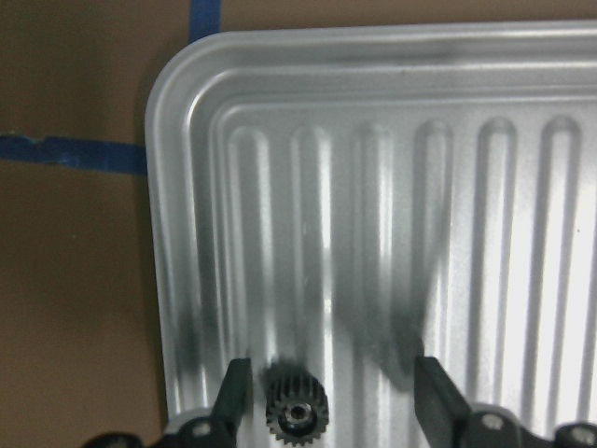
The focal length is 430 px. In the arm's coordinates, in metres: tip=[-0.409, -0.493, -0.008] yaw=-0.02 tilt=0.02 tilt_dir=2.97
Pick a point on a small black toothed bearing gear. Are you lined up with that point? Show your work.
Small black toothed bearing gear: pixel (297, 413)
Where the gripper would land: (332, 381)
Offset right in the image ≈ -0.014 m
Offset up in the image ≈ -0.006 m
Image right, in the arm's axes = (cos(yaw), sin(yaw)) = (cos(-0.02), sin(-0.02)) = (1.000, -0.020)
Image up, in the arm's axes = (-sin(yaw), cos(yaw)) = (0.020, 1.000)
Move = offset right * image right + offset up * image up = -0.014 * (1.000, -0.020) + (-0.006) * (0.020, 1.000) = (-0.014, -0.006) m
Goal = tip + move = (-0.409, -0.493) + (-0.014, -0.006) = (-0.423, -0.499) m
Length of the move = sqrt((-0.014)^2 + (-0.006)^2) = 0.015 m
Lined up (within 0.02 m)? 0.015 < 0.02, so yes
